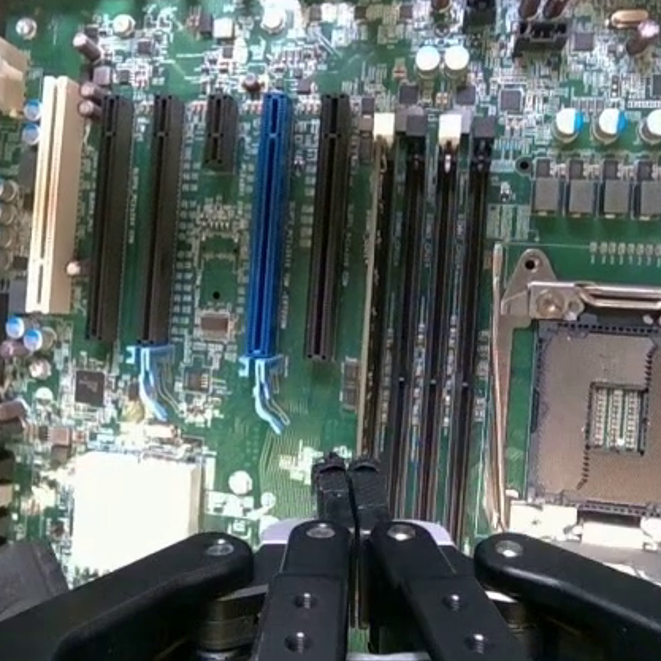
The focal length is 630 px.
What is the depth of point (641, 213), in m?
0.190
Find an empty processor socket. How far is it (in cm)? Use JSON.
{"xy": [618, 403], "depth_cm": 19.5}
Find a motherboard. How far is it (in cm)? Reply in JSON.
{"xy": [221, 235], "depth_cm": 22.6}
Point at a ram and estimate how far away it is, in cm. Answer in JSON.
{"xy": [378, 300], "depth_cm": 21.0}
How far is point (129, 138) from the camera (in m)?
0.230
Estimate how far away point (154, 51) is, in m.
0.233
